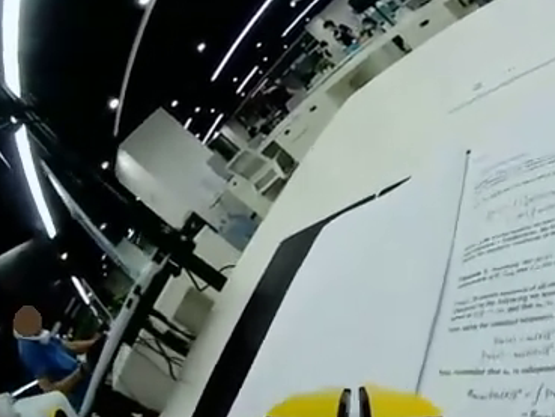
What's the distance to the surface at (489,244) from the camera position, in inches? Close to 4.9 inches.
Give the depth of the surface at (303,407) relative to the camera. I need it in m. That's 0.082 meters.
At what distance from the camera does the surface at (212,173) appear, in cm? Depth: 447.8 centimeters.
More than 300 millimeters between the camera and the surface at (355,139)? Yes.
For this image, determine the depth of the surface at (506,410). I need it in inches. 2.6 inches or so.
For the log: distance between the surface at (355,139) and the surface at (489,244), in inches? 16.2 inches or so.
